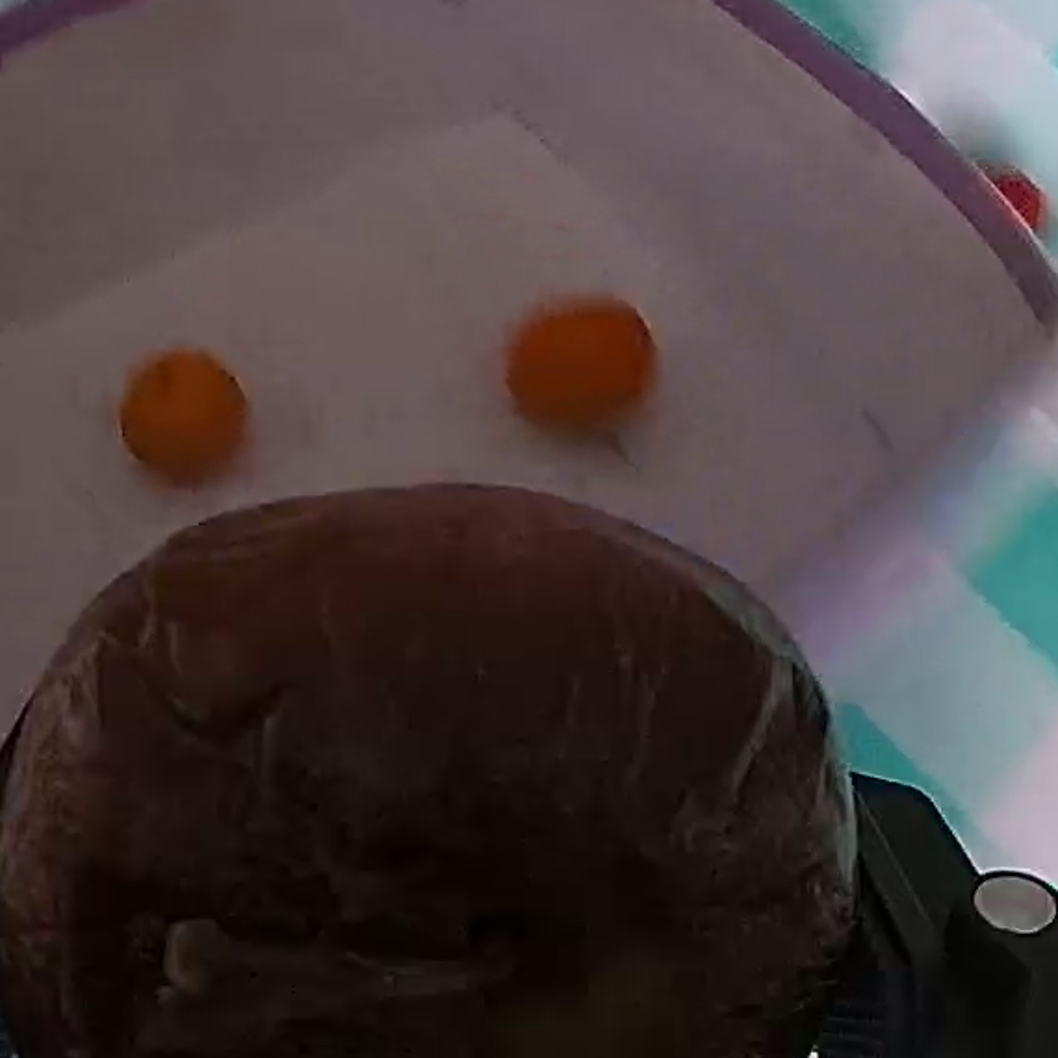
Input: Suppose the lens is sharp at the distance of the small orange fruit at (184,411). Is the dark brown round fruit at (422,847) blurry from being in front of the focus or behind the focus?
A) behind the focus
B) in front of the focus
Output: B
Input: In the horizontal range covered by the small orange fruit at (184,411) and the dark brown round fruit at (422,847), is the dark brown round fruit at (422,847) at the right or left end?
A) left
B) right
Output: B
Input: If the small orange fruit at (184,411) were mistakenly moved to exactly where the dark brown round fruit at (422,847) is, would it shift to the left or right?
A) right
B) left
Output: A
